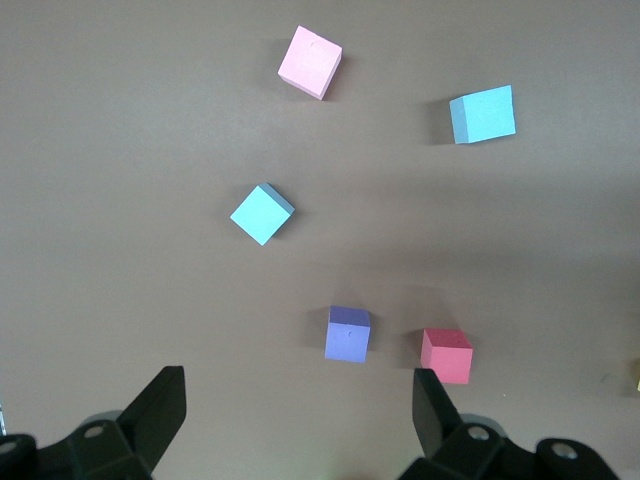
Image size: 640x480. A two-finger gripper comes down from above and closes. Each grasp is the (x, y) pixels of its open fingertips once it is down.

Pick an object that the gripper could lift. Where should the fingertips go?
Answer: [[283, 52], [338, 80]]

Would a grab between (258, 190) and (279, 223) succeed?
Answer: No

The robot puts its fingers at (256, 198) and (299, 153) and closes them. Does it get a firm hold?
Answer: No

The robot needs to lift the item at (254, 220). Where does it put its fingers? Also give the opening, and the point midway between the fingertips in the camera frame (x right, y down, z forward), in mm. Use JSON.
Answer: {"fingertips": [[243, 193], [285, 231]], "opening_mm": 80, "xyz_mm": [-84, -46, 559]}

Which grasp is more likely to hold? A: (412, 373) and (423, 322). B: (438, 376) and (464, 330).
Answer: B

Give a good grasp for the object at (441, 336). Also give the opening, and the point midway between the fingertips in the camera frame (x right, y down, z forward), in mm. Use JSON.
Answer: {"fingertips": [[443, 379], [445, 328]], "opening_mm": 88, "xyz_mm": [188, 171, 601]}

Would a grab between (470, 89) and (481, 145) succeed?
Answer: Yes

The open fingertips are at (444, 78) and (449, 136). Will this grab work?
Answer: No

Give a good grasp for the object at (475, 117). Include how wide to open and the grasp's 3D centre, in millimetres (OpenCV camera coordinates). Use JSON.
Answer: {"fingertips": [[473, 87], [488, 144]], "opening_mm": 78, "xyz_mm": [211, -171, 514]}

